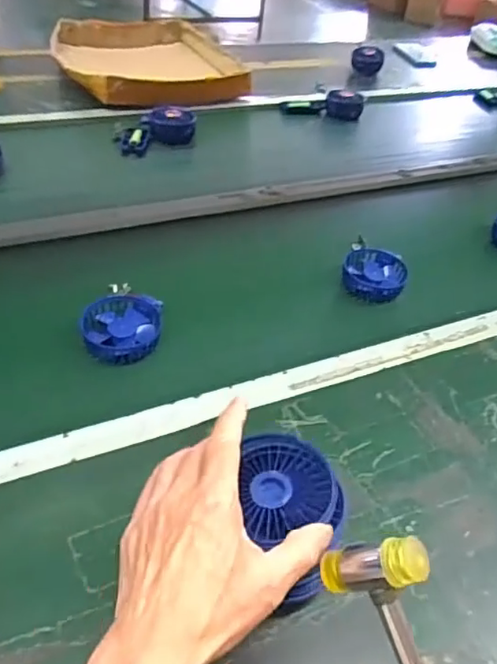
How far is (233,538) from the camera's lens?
0.322 metres

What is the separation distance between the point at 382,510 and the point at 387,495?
1.6 cm

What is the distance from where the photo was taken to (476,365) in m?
0.670

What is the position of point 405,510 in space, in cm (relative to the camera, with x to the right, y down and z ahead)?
(14.1, 16.0, 51.9)

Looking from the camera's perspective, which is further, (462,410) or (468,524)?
(462,410)

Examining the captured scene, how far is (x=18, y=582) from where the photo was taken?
44.0 centimetres

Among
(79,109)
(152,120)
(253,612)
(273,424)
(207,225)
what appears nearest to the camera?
(253,612)

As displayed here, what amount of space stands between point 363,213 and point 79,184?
503 millimetres

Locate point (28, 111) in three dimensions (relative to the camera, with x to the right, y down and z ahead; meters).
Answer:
(-0.440, -0.442, 1.163)

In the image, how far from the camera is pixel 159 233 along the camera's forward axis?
36.31 inches

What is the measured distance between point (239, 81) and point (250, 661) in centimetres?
112.9

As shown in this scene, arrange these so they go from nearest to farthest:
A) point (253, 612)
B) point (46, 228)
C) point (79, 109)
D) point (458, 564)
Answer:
point (253, 612) < point (458, 564) < point (46, 228) < point (79, 109)

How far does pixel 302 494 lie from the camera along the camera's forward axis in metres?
0.398

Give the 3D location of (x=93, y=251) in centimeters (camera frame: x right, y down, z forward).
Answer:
(-24.4, -12.6, 91.2)

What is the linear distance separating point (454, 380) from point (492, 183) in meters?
0.629

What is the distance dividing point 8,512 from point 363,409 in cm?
34.4

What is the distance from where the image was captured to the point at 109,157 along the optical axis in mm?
1054

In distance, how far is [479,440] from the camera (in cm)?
58.6

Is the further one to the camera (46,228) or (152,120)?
(152,120)

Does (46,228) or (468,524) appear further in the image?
(46,228)

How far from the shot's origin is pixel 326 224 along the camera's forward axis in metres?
0.984

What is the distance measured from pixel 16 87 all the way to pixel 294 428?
3.331 feet

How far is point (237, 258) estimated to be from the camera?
97.5 cm
